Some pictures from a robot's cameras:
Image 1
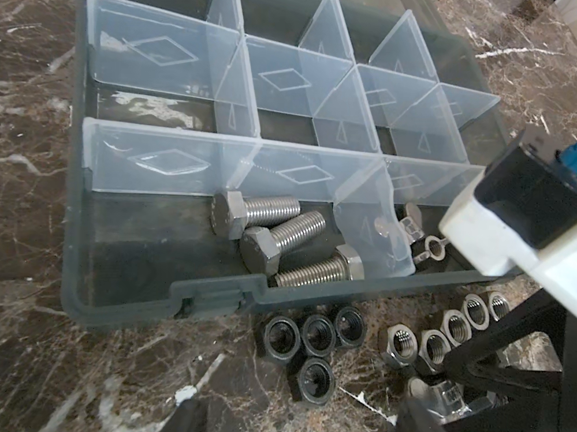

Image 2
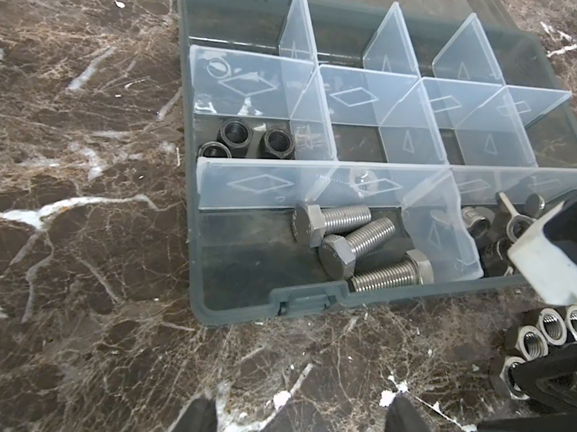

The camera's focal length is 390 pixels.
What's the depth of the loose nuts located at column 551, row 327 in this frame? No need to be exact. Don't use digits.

two hundred seventy-three millimetres

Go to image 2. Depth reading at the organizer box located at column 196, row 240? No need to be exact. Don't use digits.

one hundred eighty millimetres

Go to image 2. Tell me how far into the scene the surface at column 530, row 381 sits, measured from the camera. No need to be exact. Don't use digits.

two hundred thirty-one millimetres

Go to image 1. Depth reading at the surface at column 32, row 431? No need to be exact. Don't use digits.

one hundred fifty-six millimetres

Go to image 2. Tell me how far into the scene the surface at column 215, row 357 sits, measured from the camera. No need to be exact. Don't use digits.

two hundred eleven millimetres

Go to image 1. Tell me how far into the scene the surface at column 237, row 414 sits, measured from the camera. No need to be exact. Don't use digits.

one hundred eighty-nine millimetres

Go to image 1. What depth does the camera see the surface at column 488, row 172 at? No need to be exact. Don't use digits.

one hundred thirty-nine millimetres

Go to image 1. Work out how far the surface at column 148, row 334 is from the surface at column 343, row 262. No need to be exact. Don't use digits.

one hundred four millimetres

